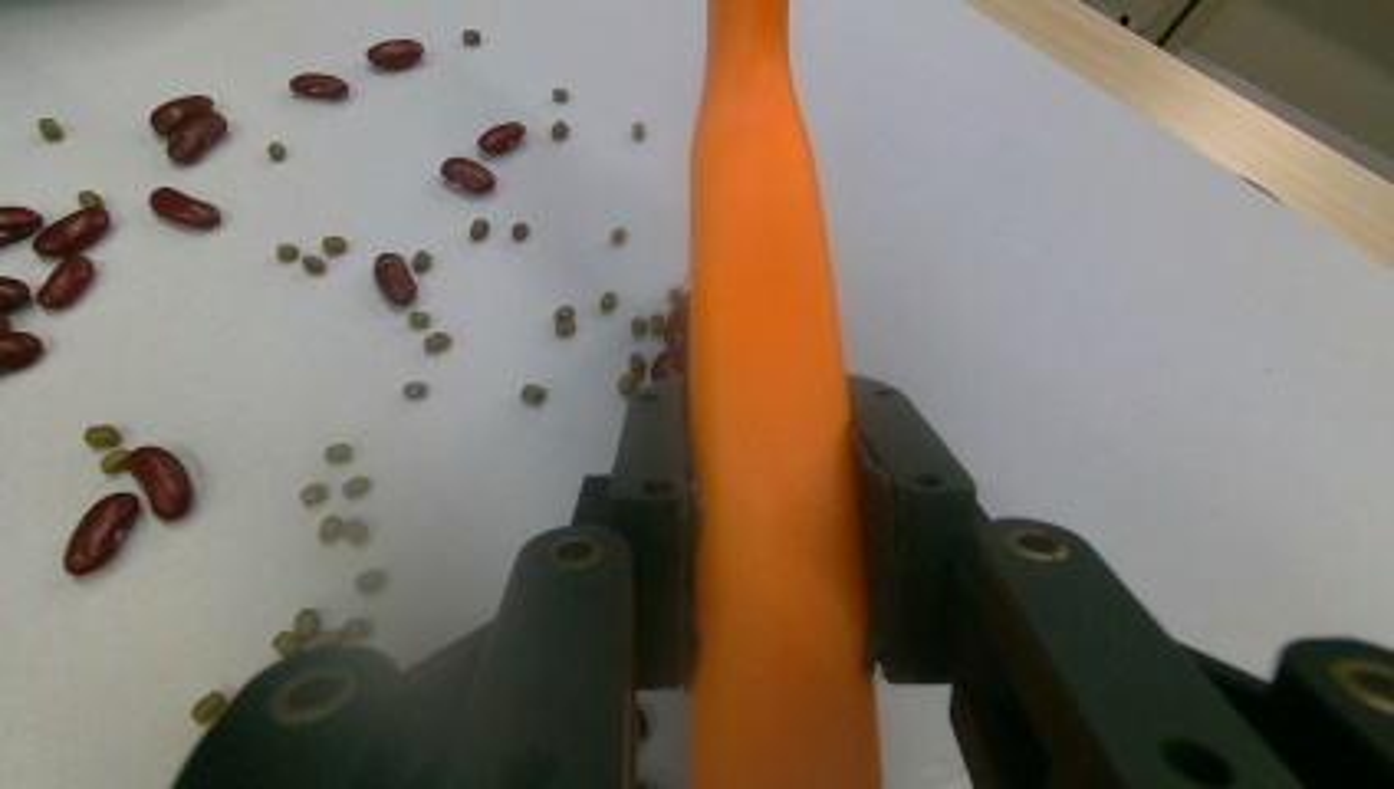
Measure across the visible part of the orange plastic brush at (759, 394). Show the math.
Actual size ≈ 1.9 cm
Opposite edges: (692, 394), (846, 394)
Apparent size = 846 - 692 = 154 px
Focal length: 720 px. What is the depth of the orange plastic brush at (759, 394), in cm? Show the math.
Depth = focal length * actual size / apparent size = 720 * 1.9 / 154 = 8.9 cm
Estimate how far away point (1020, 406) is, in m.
0.190
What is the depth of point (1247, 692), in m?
0.061
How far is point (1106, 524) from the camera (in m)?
0.177
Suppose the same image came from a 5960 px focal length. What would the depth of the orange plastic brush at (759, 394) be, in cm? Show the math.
Depth = focal length * actual size / apparent size = 5960 * 1.9 / 154 = 73.5 cm
